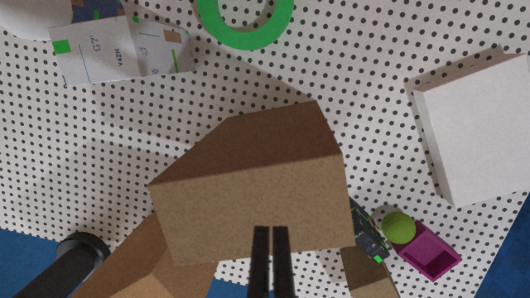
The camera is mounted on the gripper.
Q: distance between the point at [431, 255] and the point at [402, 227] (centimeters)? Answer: 9.8 cm
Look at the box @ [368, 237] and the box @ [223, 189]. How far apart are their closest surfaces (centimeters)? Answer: 8.9 cm
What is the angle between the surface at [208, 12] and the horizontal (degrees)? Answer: 0 deg
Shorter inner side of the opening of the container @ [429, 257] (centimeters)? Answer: 4.3 cm
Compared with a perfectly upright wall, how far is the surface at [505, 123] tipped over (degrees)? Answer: 90 deg
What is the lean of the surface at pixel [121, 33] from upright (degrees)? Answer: 90 deg
